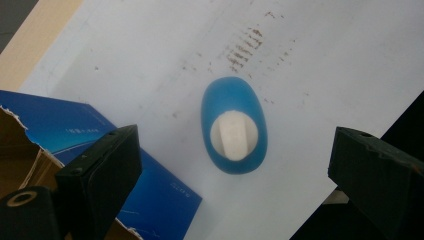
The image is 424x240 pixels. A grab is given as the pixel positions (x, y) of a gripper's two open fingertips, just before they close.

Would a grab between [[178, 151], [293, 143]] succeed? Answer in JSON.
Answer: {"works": true}

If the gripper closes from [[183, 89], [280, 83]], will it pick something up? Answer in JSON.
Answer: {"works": false, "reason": "slips"}

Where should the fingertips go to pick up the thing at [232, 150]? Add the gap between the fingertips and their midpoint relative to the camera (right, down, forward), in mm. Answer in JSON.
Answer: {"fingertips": [[188, 126], [279, 123]], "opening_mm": 70, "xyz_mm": [17, 4, 168]}

